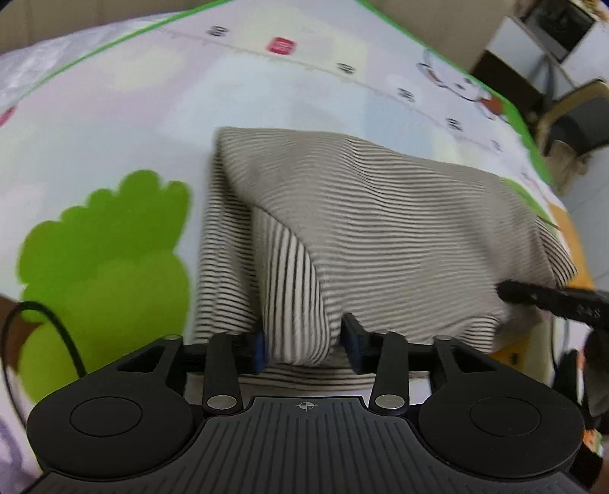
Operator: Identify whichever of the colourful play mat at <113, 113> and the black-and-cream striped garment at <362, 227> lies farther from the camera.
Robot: the colourful play mat
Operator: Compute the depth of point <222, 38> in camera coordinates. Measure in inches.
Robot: about 11.6 in
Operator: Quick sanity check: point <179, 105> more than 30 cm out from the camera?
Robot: no
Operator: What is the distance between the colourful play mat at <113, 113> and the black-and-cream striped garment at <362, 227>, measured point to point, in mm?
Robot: about 243 mm
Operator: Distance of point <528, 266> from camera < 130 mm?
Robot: no
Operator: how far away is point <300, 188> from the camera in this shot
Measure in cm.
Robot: about 14.4 cm
